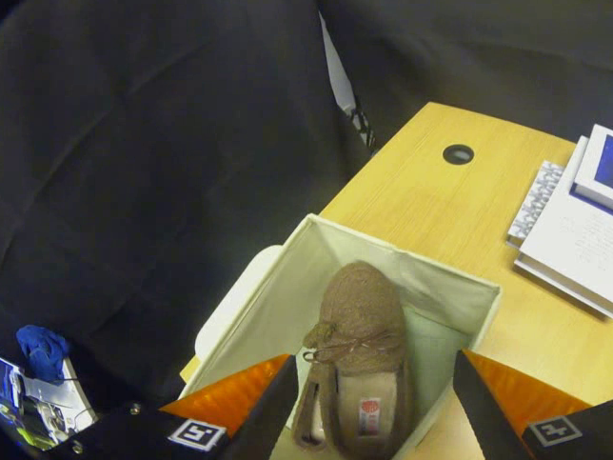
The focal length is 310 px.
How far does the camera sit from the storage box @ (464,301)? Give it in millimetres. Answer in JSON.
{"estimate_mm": 247}
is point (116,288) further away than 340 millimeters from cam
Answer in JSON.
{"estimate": true}
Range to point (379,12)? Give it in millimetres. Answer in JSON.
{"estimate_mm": 523}
